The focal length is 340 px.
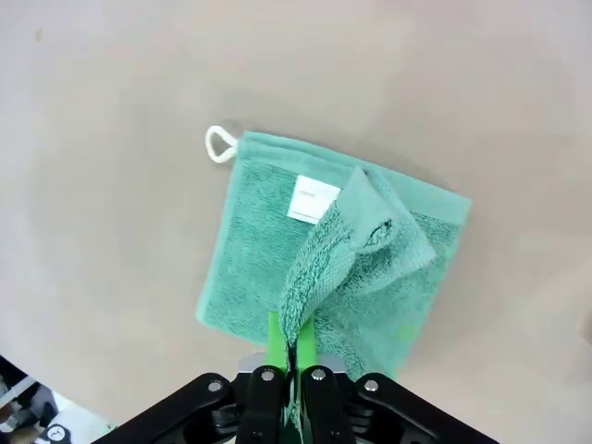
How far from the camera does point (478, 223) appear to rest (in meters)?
0.23

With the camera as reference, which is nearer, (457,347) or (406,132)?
(406,132)

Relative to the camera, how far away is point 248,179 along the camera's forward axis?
25.8 centimetres

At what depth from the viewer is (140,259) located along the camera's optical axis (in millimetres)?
293

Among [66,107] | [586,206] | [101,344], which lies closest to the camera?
[586,206]

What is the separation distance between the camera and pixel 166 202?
0.28 meters

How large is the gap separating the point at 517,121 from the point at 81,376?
561 mm

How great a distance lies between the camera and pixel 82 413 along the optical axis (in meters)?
0.49

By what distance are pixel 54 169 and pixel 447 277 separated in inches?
15.82

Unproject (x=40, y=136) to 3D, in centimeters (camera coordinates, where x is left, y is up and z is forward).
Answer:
(29.3, 10.5, 28.9)

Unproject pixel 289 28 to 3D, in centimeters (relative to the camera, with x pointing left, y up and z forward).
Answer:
(0.6, 15.6, 22.9)

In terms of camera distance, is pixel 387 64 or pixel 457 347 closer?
pixel 387 64

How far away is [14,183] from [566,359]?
0.66 metres

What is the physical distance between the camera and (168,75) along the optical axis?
0.827 ft

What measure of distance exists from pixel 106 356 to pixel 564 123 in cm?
52.4

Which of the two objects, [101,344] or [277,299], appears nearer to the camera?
[277,299]

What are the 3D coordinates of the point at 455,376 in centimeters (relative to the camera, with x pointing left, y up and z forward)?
(-14.6, -13.7, 26.4)

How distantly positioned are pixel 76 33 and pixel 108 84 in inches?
3.64

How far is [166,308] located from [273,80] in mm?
226

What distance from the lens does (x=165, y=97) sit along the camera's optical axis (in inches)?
10.11

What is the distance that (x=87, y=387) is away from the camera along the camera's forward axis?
14.04 inches

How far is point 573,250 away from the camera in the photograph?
0.22 metres

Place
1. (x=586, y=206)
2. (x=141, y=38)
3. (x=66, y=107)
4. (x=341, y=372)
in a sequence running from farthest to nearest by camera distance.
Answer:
(x=66, y=107), (x=141, y=38), (x=586, y=206), (x=341, y=372)
